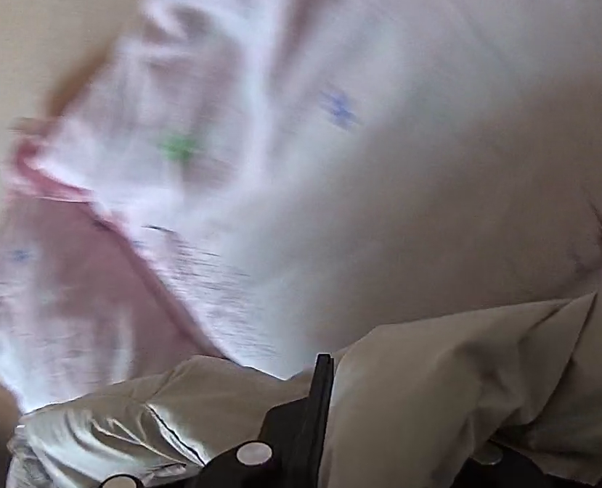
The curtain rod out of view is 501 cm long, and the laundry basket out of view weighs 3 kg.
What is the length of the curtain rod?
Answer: 501 cm
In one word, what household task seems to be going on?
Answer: Laundry
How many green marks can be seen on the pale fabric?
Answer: Just one
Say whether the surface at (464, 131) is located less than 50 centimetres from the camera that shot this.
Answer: yes
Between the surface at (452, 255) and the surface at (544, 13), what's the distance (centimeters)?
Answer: roughly 13.3 centimetres
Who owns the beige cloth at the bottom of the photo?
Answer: Can't tell from the photo
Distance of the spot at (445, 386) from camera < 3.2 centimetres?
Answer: no
